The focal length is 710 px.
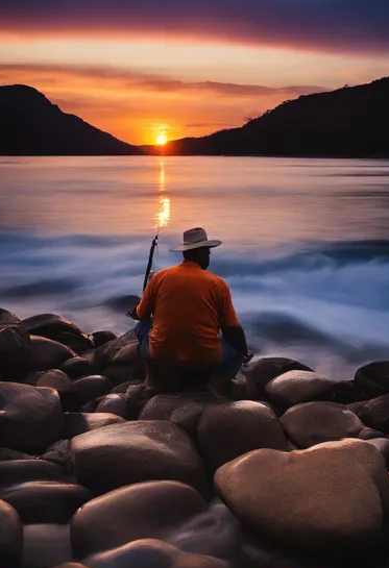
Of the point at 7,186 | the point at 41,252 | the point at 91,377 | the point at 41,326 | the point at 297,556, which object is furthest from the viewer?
the point at 7,186

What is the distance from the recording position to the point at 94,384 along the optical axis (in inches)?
245

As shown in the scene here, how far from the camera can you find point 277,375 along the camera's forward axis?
21.8 feet

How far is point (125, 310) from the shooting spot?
38.5 ft

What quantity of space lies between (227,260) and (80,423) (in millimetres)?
13282

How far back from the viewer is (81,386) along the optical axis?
621cm

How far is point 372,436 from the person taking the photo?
4934 mm

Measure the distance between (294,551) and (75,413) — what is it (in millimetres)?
2433

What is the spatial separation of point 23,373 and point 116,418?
1.88 meters

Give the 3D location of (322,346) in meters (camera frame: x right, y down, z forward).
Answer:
(1.83, 0.89, 10.04)

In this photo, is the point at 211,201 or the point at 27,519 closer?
the point at 27,519

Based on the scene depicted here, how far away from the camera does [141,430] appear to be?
14.1 feet

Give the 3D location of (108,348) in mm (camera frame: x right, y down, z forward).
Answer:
(-867, 656, 7198)

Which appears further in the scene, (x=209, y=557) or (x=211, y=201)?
(x=211, y=201)

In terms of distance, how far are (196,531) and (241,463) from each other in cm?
43

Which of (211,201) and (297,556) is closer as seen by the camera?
(297,556)

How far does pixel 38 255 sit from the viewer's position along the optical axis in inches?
727

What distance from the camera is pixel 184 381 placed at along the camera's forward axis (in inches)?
217

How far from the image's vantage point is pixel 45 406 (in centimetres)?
496

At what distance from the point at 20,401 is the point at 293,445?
192cm

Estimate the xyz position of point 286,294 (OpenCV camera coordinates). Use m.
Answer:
(1.82, 0.21, 13.97)

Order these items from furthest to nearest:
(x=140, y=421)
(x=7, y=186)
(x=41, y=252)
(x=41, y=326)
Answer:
(x=7, y=186), (x=41, y=252), (x=41, y=326), (x=140, y=421)

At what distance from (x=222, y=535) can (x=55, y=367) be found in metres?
3.78
